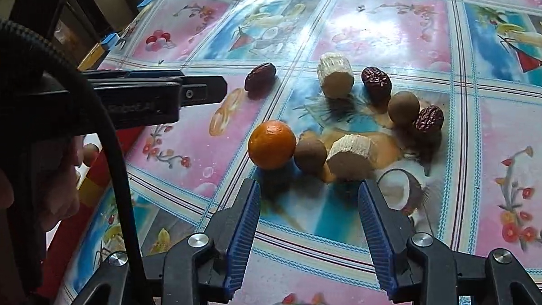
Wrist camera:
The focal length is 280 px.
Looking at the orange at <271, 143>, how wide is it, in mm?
Roughly 30 millimeters.
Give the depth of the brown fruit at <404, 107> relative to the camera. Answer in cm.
Close to 17.4 centimeters.
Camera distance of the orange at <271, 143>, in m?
The depth is 0.172 meters.
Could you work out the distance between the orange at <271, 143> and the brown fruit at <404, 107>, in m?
~0.089 meters
